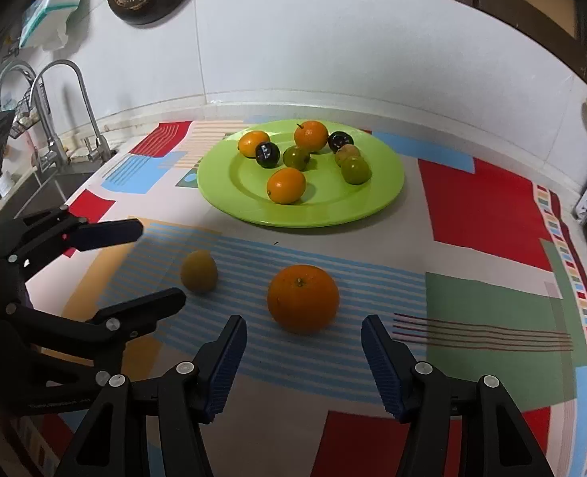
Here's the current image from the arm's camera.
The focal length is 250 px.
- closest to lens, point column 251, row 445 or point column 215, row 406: point column 215, row 406
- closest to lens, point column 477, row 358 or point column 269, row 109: point column 477, row 358
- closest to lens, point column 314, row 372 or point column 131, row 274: point column 314, row 372
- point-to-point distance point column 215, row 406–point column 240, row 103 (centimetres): 38.7
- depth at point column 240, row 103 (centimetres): 34.0
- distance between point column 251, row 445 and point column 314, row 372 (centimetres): 5.7
